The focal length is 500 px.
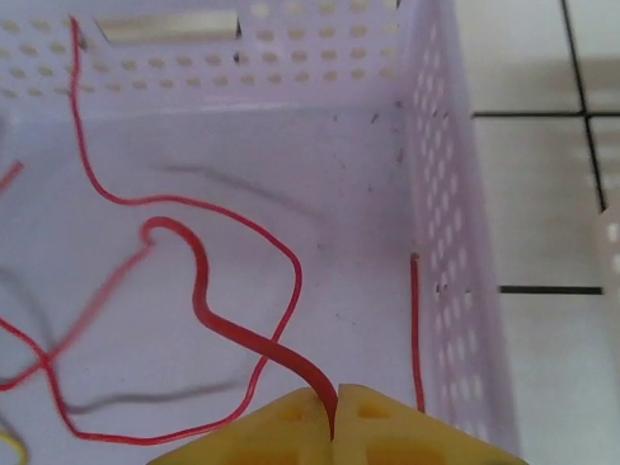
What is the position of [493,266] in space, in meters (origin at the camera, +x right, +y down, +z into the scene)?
(0.059, 0.011, 0.161)

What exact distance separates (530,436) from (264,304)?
13.2 centimetres

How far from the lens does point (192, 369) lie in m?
0.23

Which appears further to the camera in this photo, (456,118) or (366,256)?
(366,256)

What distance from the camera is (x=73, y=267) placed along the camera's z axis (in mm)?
257

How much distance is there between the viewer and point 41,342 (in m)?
0.24

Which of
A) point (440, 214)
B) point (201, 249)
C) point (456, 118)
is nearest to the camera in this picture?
point (456, 118)

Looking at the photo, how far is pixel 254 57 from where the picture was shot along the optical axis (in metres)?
0.25

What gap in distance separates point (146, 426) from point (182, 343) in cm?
3.9

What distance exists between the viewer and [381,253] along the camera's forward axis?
246 millimetres

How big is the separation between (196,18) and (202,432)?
0.19 m

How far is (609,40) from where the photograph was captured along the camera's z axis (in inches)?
11.30

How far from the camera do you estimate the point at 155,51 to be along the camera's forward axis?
24.7cm

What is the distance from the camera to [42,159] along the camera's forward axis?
0.28 meters

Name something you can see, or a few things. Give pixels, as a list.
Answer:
- red cable (233, 327)

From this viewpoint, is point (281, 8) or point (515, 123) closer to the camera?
point (281, 8)

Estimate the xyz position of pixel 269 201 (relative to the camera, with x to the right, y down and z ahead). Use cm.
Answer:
(-2.1, -1.6, 26.2)

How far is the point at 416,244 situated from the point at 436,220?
3.0 cm
